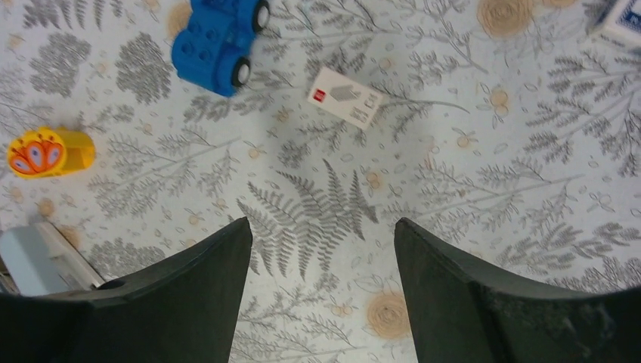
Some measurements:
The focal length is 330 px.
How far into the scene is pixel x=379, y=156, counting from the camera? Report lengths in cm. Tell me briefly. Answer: Somewhere near 27.5 cm.
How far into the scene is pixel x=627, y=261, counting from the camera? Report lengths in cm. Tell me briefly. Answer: Somewhere near 25.4 cm.
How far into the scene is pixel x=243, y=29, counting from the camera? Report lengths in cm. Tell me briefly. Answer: Somewhere near 25.9 cm.
